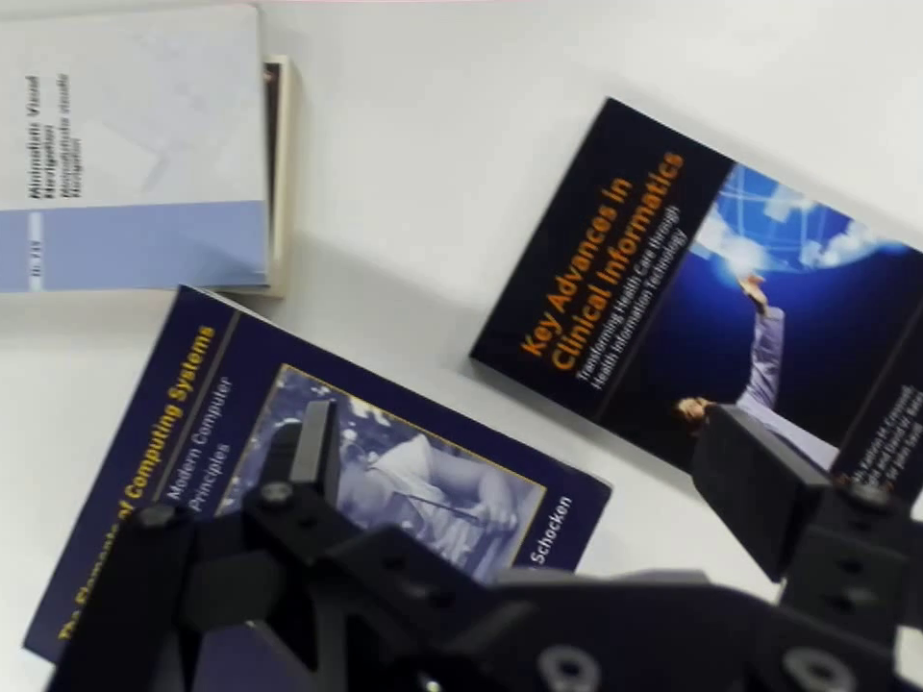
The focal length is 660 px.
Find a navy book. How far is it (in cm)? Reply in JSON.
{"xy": [704, 294], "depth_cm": 33.8}
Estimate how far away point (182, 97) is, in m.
0.347
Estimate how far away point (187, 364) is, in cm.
32.6
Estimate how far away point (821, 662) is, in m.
0.070
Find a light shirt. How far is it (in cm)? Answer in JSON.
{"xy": [763, 373], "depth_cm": 33.5}
